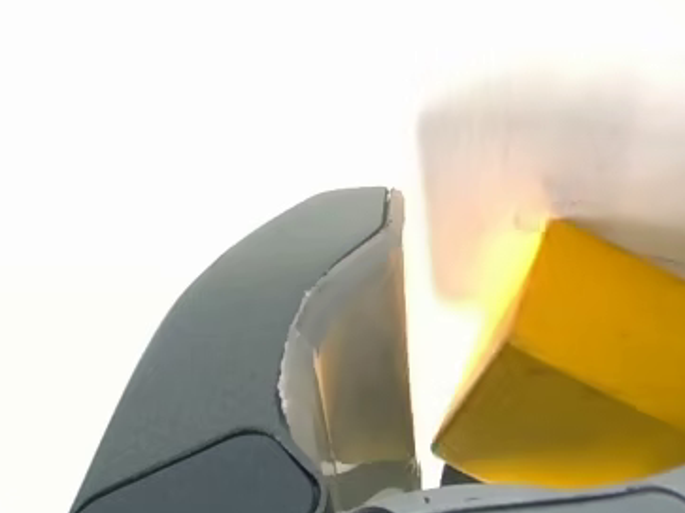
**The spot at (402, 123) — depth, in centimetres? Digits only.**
15.3

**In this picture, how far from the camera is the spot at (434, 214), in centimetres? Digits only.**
16.4

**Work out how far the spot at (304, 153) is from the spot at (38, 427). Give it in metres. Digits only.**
0.212

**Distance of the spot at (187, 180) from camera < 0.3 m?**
Yes.

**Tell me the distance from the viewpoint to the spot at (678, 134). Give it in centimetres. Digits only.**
13.0

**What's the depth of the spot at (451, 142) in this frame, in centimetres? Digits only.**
15.1

